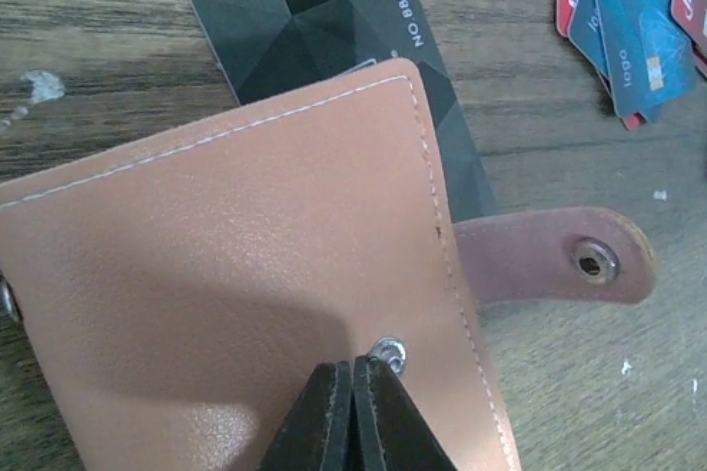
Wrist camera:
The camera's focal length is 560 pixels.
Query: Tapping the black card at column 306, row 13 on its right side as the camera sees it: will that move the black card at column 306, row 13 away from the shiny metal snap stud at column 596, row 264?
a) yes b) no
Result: a
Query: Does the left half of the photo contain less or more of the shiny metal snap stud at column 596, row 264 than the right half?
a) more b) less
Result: b
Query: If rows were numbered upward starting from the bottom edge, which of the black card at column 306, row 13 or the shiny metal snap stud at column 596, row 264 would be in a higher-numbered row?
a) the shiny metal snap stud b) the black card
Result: b
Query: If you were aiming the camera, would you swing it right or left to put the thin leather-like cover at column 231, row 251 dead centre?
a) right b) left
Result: b
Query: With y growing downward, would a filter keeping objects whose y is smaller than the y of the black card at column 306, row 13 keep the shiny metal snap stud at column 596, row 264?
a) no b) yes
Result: a
